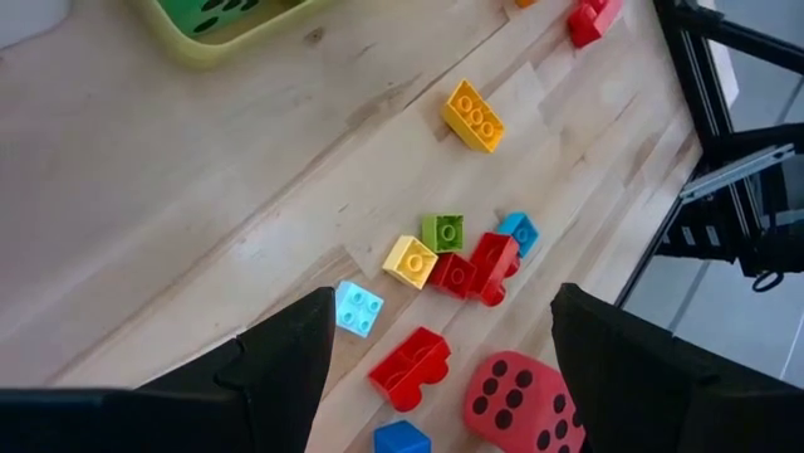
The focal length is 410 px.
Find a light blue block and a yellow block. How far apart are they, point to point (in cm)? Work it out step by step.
Light blue block: at (518, 227), depth ≈ 39.4 cm
Yellow block: at (467, 113), depth ≈ 35.6 cm
Difference in the image plane ≈ 11.3 cm
Depth difference = 39.4 − 35.6 = 3.8 cm
Distance = √(difference in the image plane² + depth difference²) = √(11.3² + 3.8²) = 11.9 cm
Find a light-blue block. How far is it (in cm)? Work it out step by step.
Position in the image: (358, 306)
Edges: (345, 327), (363, 289)
Apparent size = √((363 − 345)² + (327 − 289)²) = 42 px
Real size ≈ 3.1 cm
Depth = focal length × real size / apparent size = 410 × 3.1 / 42 = 30.3 cm
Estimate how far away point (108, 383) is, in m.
0.239
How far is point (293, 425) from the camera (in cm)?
7.8
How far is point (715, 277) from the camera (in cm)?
246.6
